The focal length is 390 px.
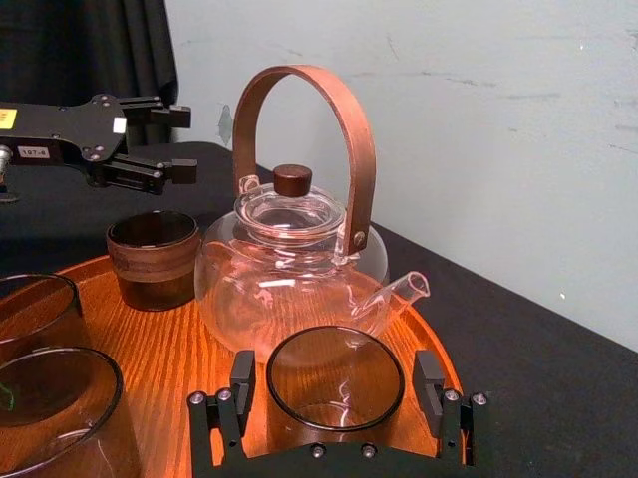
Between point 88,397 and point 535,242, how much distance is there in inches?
14.47

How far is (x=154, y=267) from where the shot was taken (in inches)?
11.77

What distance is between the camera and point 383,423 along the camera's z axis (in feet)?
0.53

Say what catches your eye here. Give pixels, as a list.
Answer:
- glass (336,371)

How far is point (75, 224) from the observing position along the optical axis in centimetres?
45.3

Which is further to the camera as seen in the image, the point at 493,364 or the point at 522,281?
the point at 522,281

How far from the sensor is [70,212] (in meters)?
0.48

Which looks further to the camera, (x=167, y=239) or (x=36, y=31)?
(x=36, y=31)

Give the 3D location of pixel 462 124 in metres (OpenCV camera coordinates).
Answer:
(0.141, -0.120, 0.390)

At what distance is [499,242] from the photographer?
38.8 centimetres

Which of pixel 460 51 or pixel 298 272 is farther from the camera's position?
pixel 460 51

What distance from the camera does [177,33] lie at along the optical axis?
2.803 feet

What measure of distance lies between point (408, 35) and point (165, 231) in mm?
318

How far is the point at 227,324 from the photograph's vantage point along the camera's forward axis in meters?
0.26

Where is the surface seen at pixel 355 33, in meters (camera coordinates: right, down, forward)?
(0.041, -0.254, 0.468)

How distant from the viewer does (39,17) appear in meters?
0.78

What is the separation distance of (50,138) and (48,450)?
0.681 feet

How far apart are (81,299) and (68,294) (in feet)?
0.27
